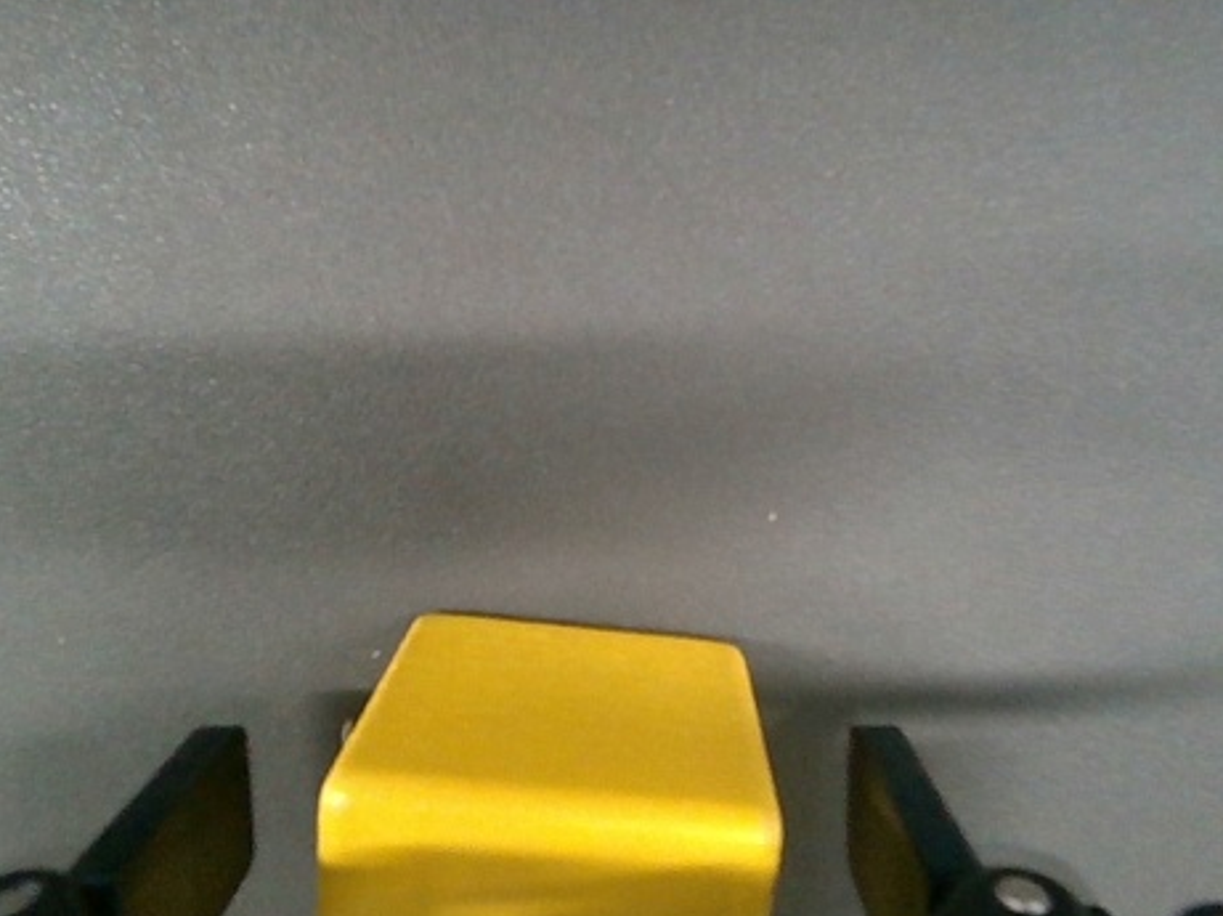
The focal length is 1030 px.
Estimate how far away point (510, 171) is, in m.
0.143
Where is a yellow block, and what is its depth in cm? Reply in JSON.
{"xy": [550, 832], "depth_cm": 10.8}
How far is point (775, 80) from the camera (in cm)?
14.0
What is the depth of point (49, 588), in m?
0.154
